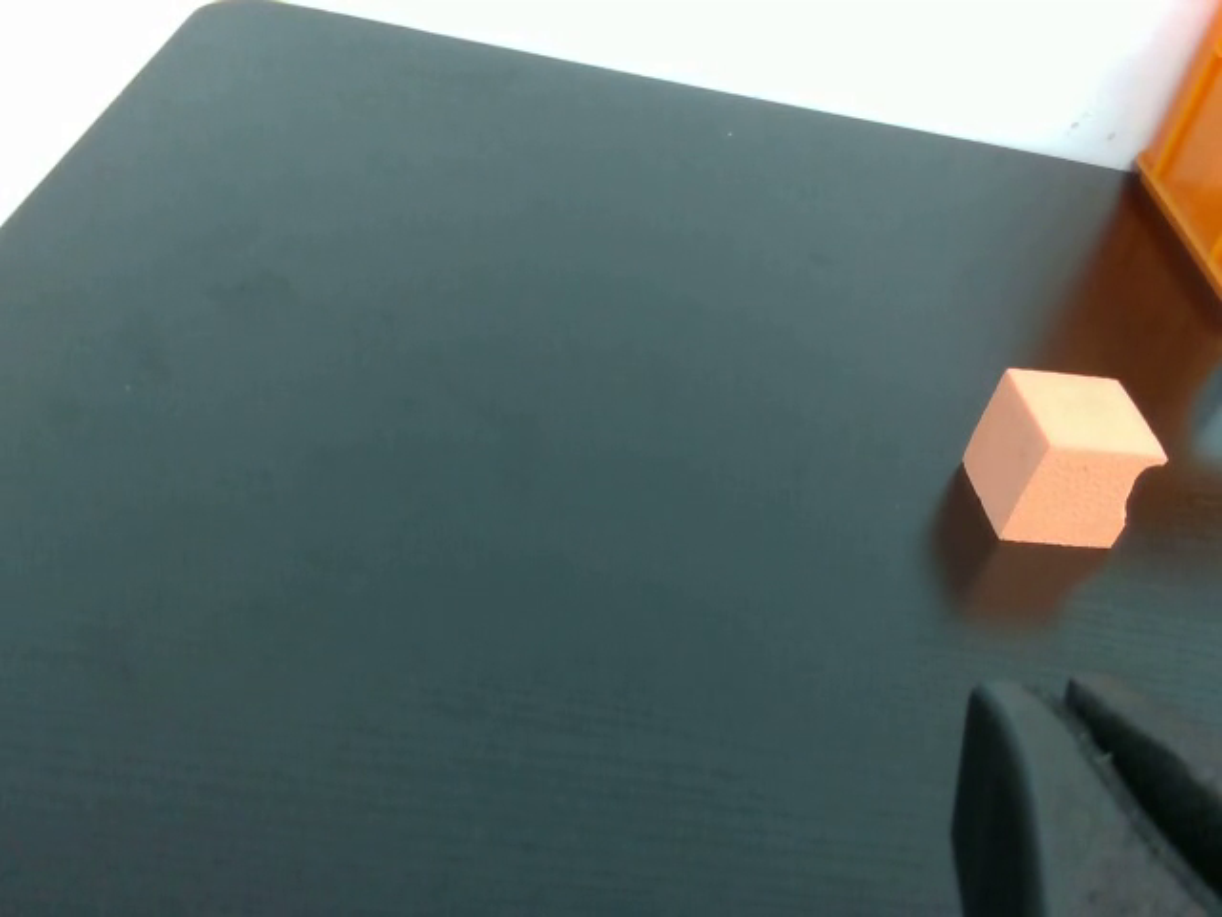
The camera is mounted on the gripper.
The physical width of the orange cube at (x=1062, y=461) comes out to 5.2 cm.
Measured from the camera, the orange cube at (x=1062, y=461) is 32.3 cm away.
